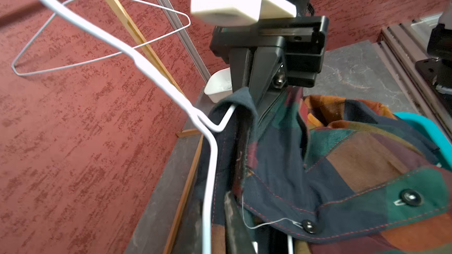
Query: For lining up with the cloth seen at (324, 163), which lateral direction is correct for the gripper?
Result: Right.
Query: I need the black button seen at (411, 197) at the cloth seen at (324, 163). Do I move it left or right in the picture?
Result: Left.
